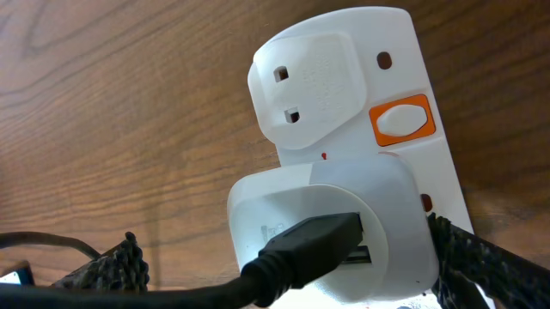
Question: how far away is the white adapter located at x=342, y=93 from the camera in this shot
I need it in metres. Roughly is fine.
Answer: Somewhere near 0.11 metres.

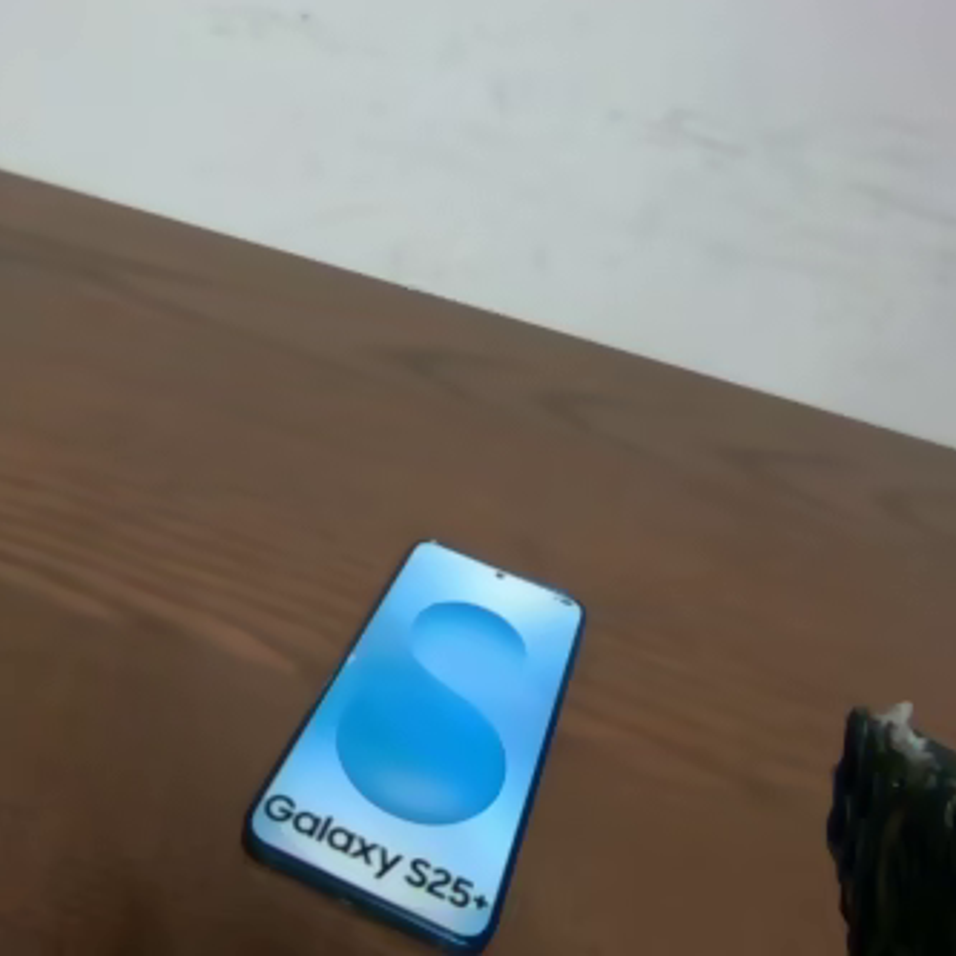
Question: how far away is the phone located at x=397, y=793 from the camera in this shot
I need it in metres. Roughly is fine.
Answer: Somewhere near 0.28 metres.

